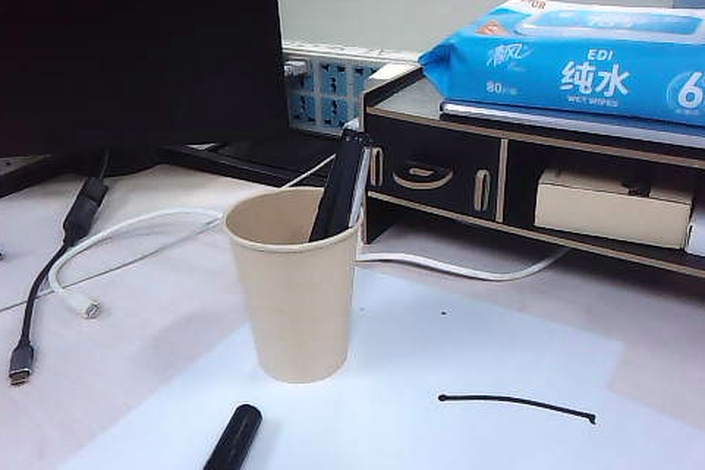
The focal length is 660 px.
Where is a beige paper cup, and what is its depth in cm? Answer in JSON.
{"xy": [296, 280], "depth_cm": 33.6}
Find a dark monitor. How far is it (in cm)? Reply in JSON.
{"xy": [56, 19], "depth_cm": 53.6}
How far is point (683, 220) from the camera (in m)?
0.401
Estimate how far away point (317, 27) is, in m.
0.746
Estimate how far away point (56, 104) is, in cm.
57.0
